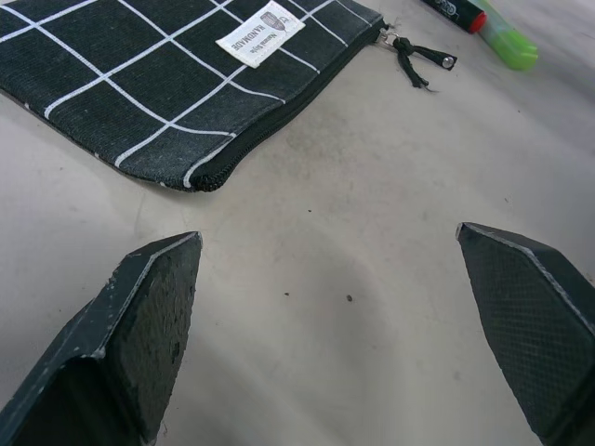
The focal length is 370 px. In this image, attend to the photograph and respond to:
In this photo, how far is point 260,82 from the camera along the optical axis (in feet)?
0.541

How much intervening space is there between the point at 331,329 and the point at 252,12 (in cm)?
16.4

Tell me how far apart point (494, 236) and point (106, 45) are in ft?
0.506

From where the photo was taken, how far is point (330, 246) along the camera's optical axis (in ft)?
0.460

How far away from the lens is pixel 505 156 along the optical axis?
0.204 m

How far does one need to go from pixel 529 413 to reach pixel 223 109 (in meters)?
0.137

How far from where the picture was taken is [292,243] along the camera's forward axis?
136mm

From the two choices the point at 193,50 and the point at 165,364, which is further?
the point at 193,50

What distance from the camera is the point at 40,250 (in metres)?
0.105

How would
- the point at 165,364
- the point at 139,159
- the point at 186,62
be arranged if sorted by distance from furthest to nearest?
1. the point at 186,62
2. the point at 139,159
3. the point at 165,364

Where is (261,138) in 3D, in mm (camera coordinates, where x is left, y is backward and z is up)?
(15, -155, 37)

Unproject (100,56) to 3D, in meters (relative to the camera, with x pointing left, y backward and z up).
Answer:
(0.077, -0.140, 0.066)

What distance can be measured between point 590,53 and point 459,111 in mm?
195

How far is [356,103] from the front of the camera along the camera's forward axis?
190 millimetres

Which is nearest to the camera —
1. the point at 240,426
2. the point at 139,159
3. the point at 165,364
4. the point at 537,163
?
the point at 165,364

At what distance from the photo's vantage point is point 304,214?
14.4 cm

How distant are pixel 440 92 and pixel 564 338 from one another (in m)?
0.196

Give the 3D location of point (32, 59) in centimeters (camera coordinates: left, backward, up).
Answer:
(9.6, -13.1, 6.0)

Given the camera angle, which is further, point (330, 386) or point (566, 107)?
point (566, 107)

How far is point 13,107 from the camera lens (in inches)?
4.97

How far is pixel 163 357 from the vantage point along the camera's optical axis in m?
0.072

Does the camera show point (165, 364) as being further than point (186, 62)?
No

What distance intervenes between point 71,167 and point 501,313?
13.3cm
